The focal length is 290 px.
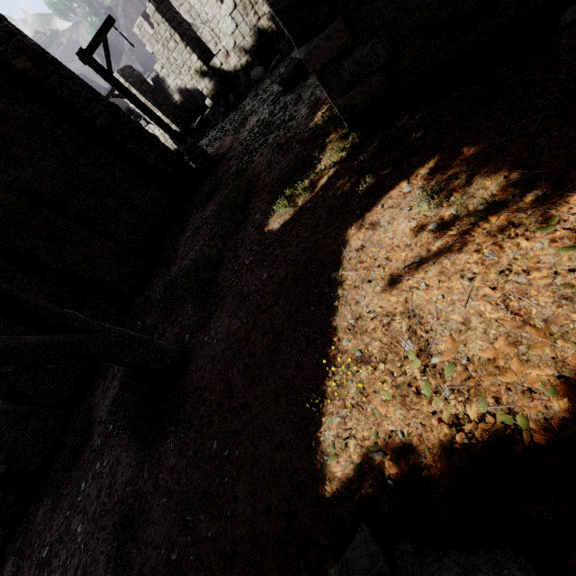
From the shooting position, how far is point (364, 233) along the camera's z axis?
363 cm

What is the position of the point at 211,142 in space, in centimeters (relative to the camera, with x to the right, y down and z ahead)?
(-375, -716, 1419)

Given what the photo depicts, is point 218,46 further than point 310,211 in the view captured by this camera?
Yes

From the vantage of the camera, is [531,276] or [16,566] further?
[16,566]

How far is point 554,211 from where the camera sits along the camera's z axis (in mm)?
2287

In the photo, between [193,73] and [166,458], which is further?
[193,73]

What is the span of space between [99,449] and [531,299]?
709cm

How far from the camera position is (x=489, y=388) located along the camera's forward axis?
197cm

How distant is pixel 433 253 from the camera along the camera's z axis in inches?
111

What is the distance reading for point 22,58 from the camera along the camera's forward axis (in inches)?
328

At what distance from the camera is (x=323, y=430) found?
8.75 feet

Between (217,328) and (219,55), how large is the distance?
15.8m

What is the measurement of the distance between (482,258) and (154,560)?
4656 mm

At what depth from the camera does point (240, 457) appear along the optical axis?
315cm

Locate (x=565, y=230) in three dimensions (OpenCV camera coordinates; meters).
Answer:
(2.10, -0.43, 2.18)

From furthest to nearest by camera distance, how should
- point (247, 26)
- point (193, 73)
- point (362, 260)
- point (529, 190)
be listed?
point (193, 73) > point (247, 26) > point (362, 260) > point (529, 190)

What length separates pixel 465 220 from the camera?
2.78 metres

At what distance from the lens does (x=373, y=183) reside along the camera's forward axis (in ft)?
12.4

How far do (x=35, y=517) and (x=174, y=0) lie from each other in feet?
79.8

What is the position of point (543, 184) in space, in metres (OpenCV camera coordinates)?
(2.18, -0.88, 2.46)

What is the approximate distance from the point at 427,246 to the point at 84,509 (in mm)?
6617

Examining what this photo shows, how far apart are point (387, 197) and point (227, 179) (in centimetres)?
649

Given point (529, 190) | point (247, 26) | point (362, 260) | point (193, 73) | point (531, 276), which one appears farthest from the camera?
point (193, 73)
